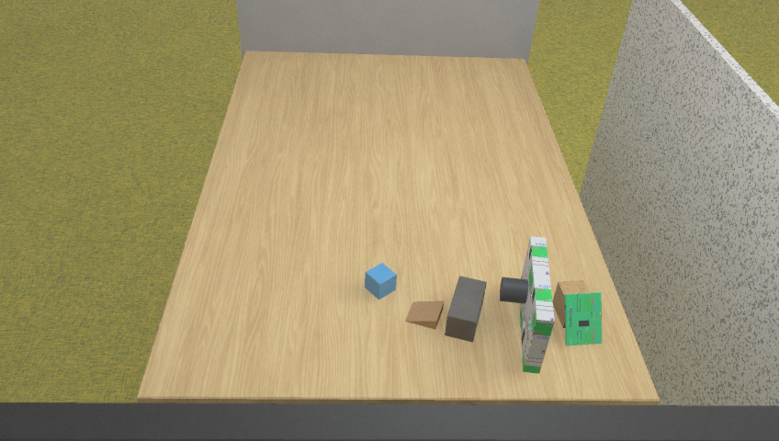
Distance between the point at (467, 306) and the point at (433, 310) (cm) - 6 cm
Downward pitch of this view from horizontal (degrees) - 39 deg
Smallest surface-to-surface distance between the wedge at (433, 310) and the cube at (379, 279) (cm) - 4 cm
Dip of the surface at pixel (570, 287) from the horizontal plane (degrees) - 0 deg
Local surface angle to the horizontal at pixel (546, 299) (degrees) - 0 deg
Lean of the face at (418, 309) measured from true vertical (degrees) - 68 deg
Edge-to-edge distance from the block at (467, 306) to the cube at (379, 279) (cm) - 10 cm
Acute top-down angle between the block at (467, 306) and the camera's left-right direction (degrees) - 74 deg
